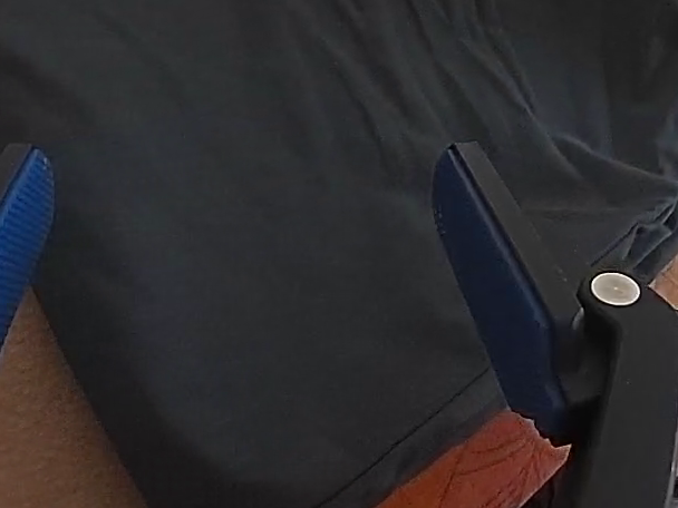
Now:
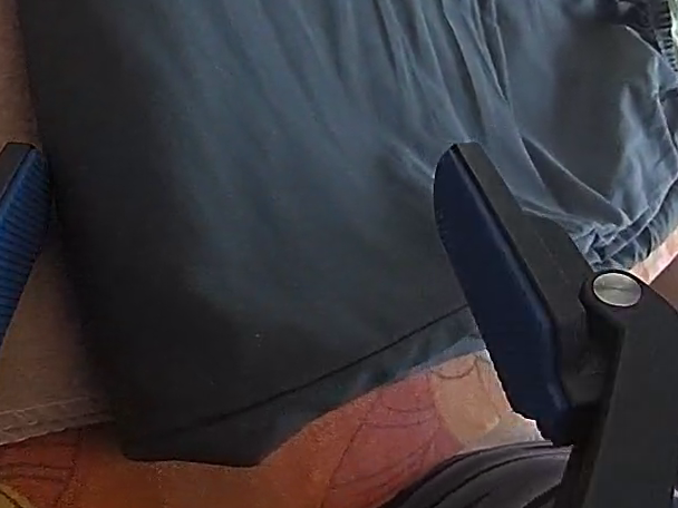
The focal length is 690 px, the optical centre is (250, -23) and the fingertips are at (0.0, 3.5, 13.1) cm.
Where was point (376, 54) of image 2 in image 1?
[358, 143]
